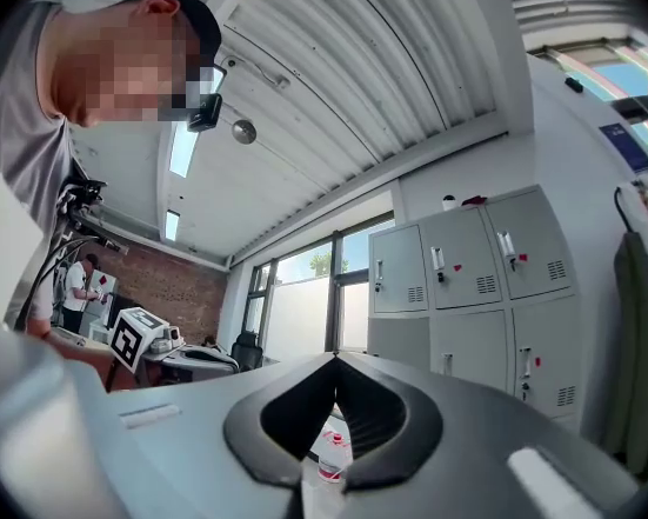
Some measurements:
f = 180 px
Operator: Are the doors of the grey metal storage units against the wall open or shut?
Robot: They are shut.
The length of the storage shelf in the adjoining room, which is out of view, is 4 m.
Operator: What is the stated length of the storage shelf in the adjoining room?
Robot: The stated length of the storage shelf is 4 m.
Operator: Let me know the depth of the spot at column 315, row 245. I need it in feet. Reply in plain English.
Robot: Around 8.8 feet.
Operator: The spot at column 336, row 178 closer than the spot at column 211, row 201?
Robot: yes
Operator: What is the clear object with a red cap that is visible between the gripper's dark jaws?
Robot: A plastic bottle
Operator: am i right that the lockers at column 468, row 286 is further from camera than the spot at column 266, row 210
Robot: no
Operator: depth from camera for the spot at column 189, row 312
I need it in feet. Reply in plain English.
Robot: It's roughly 12.3 feet from the lens.
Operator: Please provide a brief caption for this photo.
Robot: Wide-angle view of a bright workspace
